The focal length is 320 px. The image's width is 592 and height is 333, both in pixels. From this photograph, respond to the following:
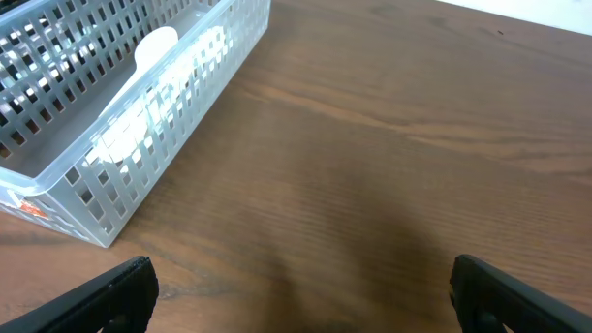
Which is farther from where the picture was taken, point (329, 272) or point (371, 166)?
point (371, 166)

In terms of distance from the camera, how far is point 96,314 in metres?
0.070

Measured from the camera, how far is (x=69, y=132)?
0.870 feet

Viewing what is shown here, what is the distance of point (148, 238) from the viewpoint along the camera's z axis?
217 mm

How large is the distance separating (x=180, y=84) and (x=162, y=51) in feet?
0.397

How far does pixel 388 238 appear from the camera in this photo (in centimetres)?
23.6

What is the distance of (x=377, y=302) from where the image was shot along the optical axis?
207mm

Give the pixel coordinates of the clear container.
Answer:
(108, 120)

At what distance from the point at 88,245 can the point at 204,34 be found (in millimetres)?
170

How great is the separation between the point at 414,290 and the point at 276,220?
10.8cm

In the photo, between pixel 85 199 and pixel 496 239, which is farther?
pixel 496 239

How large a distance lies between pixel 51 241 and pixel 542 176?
1.337 ft

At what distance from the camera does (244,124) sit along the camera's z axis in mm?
293

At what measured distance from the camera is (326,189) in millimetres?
258

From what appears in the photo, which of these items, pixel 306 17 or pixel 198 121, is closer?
pixel 198 121

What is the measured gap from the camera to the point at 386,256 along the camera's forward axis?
227 mm

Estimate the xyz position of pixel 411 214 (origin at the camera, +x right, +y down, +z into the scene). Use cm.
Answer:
(9.3, 3.9, 25.2)

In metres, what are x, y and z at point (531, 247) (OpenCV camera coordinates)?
(0.186, 0.064, 0.245)
